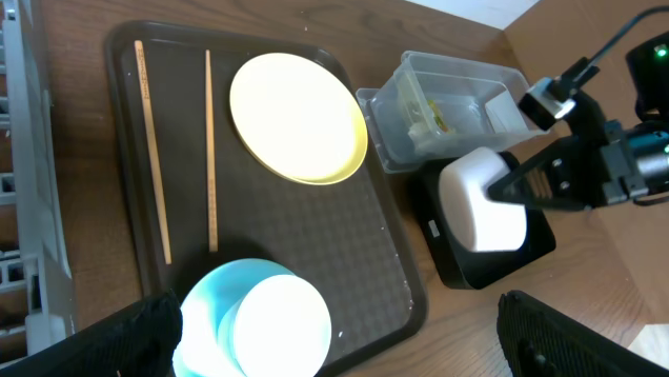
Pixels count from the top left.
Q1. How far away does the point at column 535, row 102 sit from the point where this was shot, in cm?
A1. About 31.7 centimetres.

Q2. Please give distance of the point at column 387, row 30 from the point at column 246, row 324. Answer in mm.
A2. About 582 millimetres.

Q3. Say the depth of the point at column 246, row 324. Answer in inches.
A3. About 9.1 inches.

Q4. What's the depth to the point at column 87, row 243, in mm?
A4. About 277 millimetres.

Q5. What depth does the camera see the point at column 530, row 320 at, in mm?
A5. About 78 millimetres.

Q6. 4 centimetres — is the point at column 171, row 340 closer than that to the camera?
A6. No.

